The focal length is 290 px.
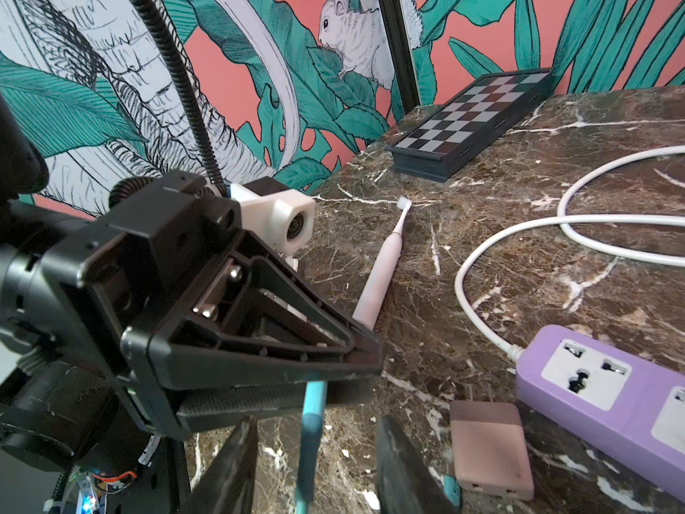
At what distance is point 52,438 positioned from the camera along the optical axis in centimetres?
20.0

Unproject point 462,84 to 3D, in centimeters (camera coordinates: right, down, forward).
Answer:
(24.6, -33.7, 64.3)

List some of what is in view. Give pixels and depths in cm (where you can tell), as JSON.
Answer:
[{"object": "teal cable", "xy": [313, 427]}, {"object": "pink charger block", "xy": [488, 449], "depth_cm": 18.7}, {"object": "pink electric toothbrush", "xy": [383, 262], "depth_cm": 34.7}, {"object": "strip", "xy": [617, 401], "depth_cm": 17.9}]

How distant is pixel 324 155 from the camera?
0.666m

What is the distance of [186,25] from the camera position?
1.462ft

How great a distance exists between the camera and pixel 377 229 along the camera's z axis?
0.434 metres

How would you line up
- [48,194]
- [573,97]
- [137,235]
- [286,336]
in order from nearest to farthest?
1. [137,235]
2. [286,336]
3. [48,194]
4. [573,97]

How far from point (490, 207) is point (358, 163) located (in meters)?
0.312

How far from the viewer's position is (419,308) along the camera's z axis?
1.013 ft

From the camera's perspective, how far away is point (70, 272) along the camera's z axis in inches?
2.70

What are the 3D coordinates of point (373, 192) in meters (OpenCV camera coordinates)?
(0.051, -0.104, 0.514)

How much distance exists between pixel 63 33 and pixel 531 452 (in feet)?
2.225

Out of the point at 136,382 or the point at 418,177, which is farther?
the point at 418,177

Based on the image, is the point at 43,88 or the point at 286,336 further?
the point at 43,88

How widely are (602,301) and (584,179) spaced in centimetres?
15.5

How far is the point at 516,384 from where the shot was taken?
219 millimetres

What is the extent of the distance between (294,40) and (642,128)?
21.07 inches

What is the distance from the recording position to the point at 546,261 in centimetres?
29.7
